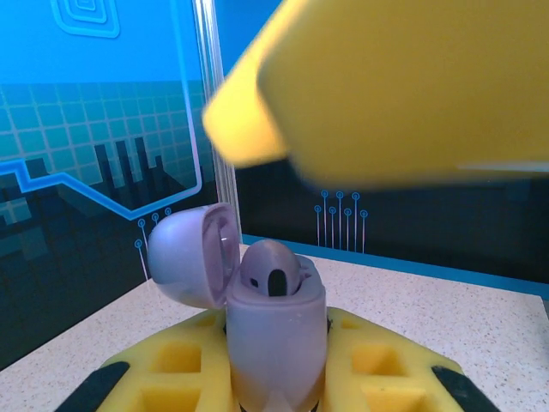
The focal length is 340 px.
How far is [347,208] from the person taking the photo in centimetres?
75.6

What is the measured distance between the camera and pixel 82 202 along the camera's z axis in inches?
22.99

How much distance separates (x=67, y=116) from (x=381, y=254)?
2.191 feet

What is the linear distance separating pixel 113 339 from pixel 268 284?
0.579 m

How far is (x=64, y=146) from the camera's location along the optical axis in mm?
550

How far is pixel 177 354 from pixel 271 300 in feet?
0.079

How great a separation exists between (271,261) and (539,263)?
28.39 inches

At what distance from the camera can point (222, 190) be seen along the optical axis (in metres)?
0.888

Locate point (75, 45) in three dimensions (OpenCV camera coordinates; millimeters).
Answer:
(-332, -266, 551)

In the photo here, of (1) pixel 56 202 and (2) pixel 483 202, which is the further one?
(2) pixel 483 202

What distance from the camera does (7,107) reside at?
1.570 ft

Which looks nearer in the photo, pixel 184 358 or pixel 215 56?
pixel 184 358

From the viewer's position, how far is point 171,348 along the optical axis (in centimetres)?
6.7

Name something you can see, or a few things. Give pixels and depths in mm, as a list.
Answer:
- lilac earbud (270, 271): 63 mm
- lilac charging case (276, 339): 59 mm
- lid (190, 254): 62 mm

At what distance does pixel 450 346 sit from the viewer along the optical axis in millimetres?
466

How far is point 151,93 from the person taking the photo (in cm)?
68.8

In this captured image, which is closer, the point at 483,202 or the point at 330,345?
the point at 330,345

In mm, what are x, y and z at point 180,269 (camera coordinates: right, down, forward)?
(-18, 12, 62)
